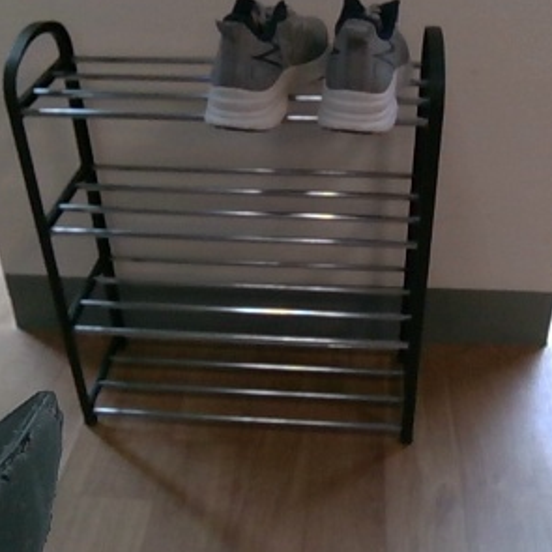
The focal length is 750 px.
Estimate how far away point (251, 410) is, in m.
1.110
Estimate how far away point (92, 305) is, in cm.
125.0
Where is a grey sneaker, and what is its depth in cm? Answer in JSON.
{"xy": [270, 57], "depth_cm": 77.4}
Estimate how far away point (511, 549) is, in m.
0.918
